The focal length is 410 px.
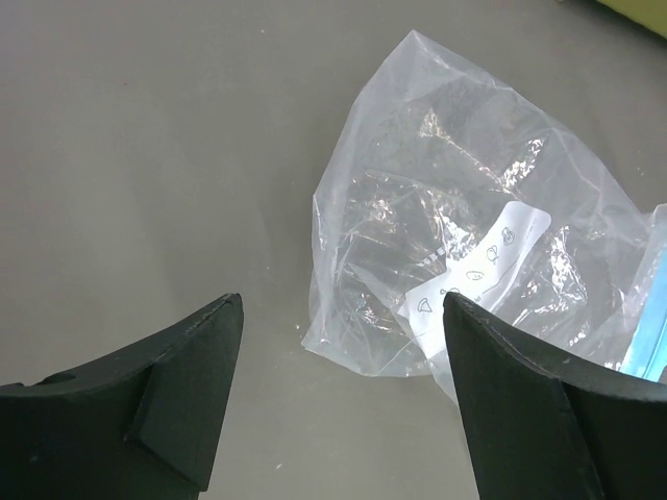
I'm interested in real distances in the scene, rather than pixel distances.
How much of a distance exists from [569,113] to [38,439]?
38.2cm

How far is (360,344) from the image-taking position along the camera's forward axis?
9.98 inches

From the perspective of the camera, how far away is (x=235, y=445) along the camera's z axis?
10.50 inches

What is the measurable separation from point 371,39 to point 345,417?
276 millimetres

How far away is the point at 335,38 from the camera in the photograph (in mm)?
299

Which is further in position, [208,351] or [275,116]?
[275,116]

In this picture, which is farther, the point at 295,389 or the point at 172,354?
the point at 295,389

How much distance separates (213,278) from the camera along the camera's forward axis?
0.891 ft

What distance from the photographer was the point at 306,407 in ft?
0.906

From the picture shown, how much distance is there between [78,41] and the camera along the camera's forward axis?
10.56 inches

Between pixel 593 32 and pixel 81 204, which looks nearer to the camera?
pixel 81 204

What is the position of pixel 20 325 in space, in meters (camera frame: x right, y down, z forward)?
(-0.198, 0.047, 0.250)

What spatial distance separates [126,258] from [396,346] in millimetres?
185

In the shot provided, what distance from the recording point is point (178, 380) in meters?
0.092

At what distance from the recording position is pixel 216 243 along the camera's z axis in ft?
0.898

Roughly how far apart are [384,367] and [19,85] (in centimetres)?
29.6

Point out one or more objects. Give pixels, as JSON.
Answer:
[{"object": "bag", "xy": [469, 229]}]

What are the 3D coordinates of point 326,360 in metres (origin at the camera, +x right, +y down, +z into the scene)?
(-0.008, 0.076, 0.282)
